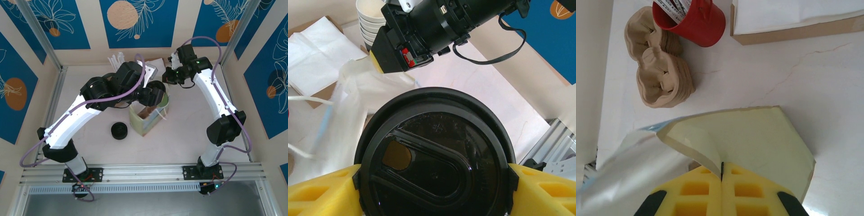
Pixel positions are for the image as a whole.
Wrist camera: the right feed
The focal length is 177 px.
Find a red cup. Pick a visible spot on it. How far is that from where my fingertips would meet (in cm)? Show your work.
Where the fingertips would meet: at (721, 171), depth ≈ 9.4 cm
Red cup: at (694, 20), depth ≈ 30.6 cm
Ahead = object depth - fingertip depth = 30.6 - 9.4 = 21.2 cm
Right of the fingertips ≈ -4.5 cm
Down from the fingertips ≈ -18.6 cm
Total distance = √(ahead² + right² + down²) = √(21.2² + (-4.5)² + (-18.6)²) = 28.6 cm
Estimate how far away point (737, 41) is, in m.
0.339
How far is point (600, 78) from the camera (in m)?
0.685
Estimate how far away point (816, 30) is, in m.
0.270
